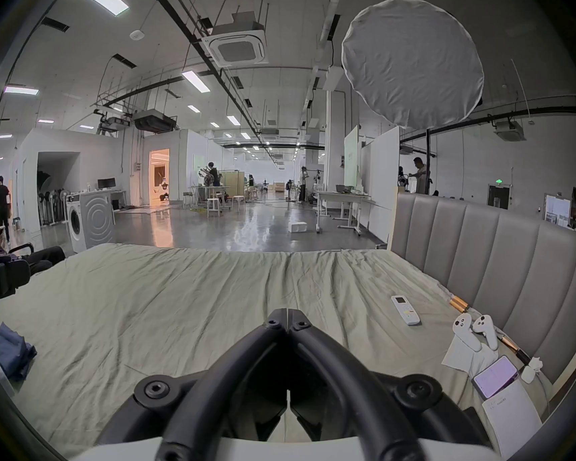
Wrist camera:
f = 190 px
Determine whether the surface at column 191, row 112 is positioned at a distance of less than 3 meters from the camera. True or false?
False
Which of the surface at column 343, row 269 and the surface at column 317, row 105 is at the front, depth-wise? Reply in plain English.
From the camera's viewpoint, the closer of the surface at column 343, row 269 and the surface at column 317, row 105 is the surface at column 343, row 269.
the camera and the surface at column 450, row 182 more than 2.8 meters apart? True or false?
True
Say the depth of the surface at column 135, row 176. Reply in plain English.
The estimated depth of the surface at column 135, row 176 from the camera is 5.63 meters.
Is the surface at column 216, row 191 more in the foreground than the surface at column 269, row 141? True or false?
True
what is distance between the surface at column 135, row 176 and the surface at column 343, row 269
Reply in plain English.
As the crow flies, the surface at column 135, row 176 to the surface at column 343, row 269 is 8.11 meters.
